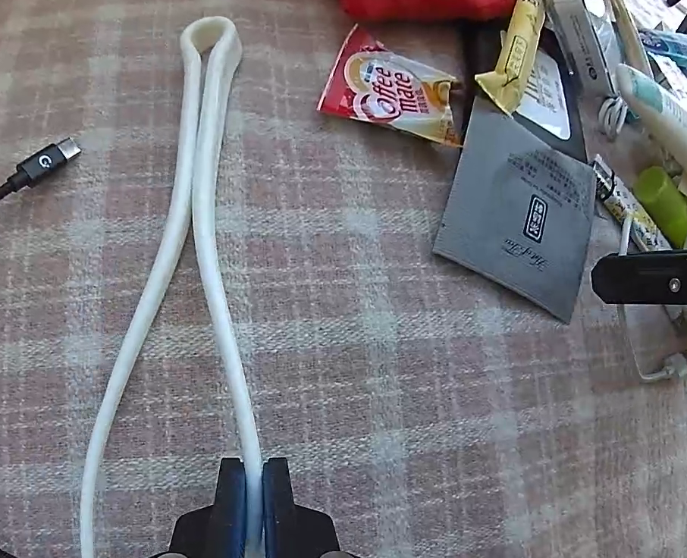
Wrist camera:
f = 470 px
the spot at pixel (x=400, y=55) distance to camera = 8 inches
the spot at pixel (x=86, y=220) distance to camera = 6 inches
the spot at pixel (x=381, y=128) distance to camera = 8 inches
the spot at pixel (x=24, y=389) distance to camera = 5 inches
the spot at pixel (x=503, y=415) distance to camera = 7 inches
the spot at pixel (x=79, y=269) distance to camera = 6 inches
3D dist the spot at pixel (x=381, y=128) to the spot at pixel (x=24, y=389) = 7 inches
the spot at pixel (x=390, y=144) depth (from camera) = 8 inches
